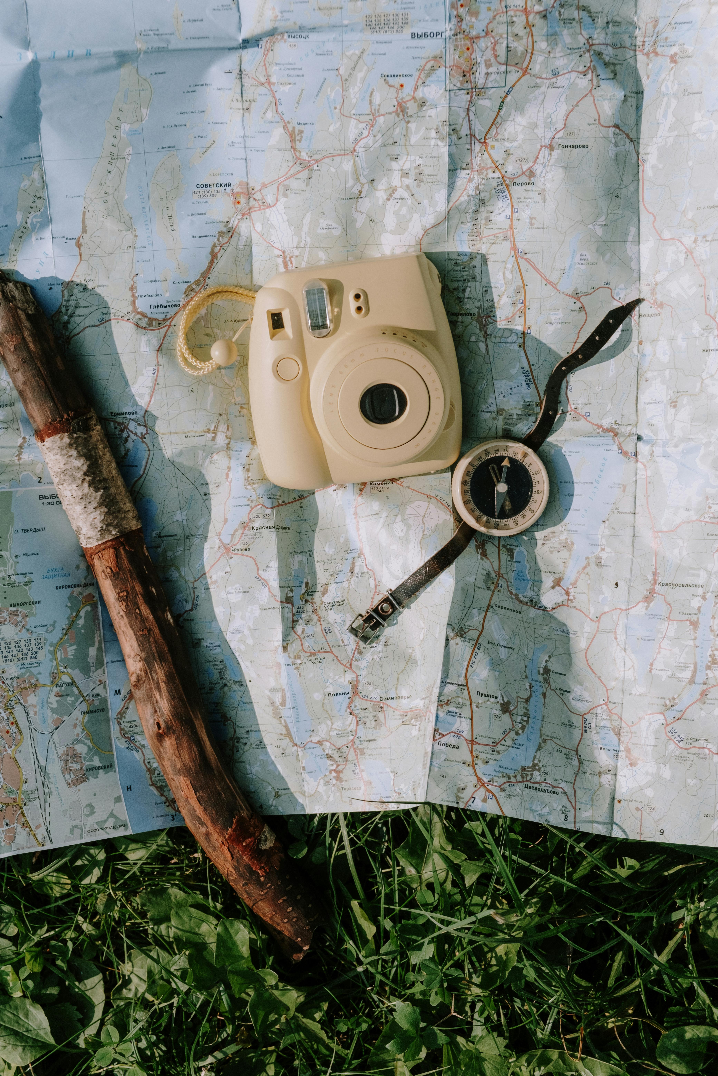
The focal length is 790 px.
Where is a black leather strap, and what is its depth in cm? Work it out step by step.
Pixel: (468, 532)
Edges: (365, 641), (633, 299)
Apparent size = sqrt((633 - 365)^2 + (641 - 299)^2) = 434 px
Real size: about 23.3 cm
Distance = focal length * real size / apparent size = 790 * 23.3 / 434 = 42.4 cm
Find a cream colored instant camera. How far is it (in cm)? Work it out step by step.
Pixel: (354, 374)
Edges: (337, 480), (374, 258)
Apparent size = sqrt((374 - 337)^2 + (480 - 258)^2) = 225 px
Real size: about 11.1 cm
Distance = focal length * real size / apparent size = 790 * 11.1 / 225 = 39.0 cm
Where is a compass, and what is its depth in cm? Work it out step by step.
Pixel: (494, 483)
Edges: (368, 641), (639, 299)
Apparent size = sqrt((639 - 368)^2 + (641 - 299)^2) = 436 px
Real size: about 23.0 cm
Distance = focal length * real size / apparent size = 790 * 23.0 / 436 = 41.7 cm
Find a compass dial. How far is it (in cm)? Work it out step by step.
Pixel: (500, 487)
Edges: (451, 480), (548, 494)
Apparent size = sqrt((548 - 451)^2 + (494 - 480)^2) = 98 px
Real size: about 5.1 cm
Distance = focal length * real size / apparent size = 790 * 5.1 / 98 = 41.1 cm
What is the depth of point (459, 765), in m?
0.43
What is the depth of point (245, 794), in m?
0.43
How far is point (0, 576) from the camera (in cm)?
42.2
